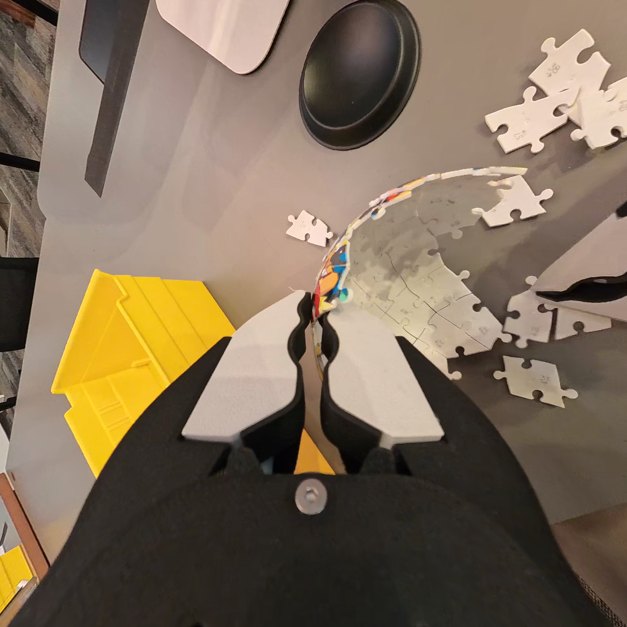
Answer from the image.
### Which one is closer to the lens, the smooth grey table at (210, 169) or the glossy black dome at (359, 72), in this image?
the glossy black dome

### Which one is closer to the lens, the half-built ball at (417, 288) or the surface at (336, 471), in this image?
the half-built ball at (417, 288)

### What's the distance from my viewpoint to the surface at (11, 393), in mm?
around 3295 millimeters

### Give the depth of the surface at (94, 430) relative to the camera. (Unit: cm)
around 31 centimeters

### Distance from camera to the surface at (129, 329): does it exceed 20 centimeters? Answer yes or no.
yes

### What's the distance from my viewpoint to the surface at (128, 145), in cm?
around 33 centimeters

